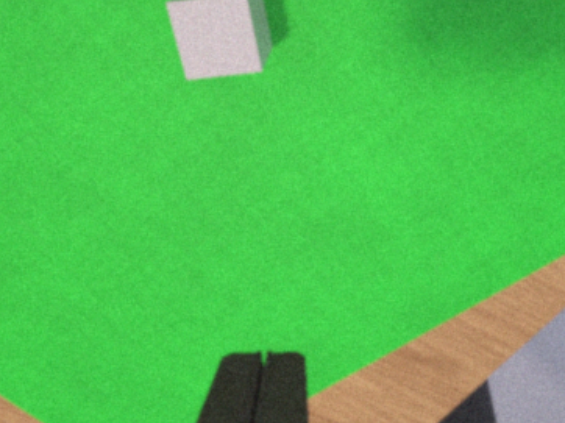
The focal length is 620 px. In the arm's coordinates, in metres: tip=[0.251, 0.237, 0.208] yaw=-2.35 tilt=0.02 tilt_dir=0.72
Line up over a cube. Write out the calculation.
Cube: at (220, 27)
Where the gripper would land: (316, 102)
Offset right in the picture: about -0.027 m
Offset up in the picture: about 0.036 m
Picture right, in the arm's axes = (cos(yaw), sin(yaw)) = (cos(-2.35), sin(-2.35)) = (-0.703, -0.711)
Picture up, in the arm's axes = (-sin(yaw), cos(yaw)) = (0.711, -0.703)
Move = offset right * picture right + offset up * picture up = -0.027 * (-0.703, -0.711) + 0.036 * (0.711, -0.703) = (0.045, -0.006) m
New position = tip + move = (0.251, 0.237) + (0.045, -0.006) = (0.296, 0.231) m
Length of the move = sqrt(0.045^2 + (-0.006)^2) = 0.045 m
Already lined up (within 0.02 m)? 0.045 >= 0.02, so no
